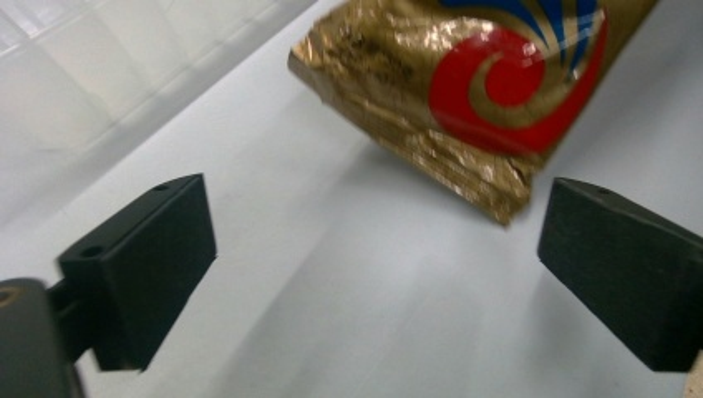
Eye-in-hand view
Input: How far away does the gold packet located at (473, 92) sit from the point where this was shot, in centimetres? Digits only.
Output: 11.0
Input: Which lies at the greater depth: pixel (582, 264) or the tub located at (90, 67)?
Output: tub located at (90, 67)
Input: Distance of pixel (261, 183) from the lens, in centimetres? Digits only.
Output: 15.3
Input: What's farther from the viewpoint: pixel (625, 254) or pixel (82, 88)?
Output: pixel (82, 88)
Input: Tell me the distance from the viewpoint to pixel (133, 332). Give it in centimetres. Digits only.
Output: 6.4
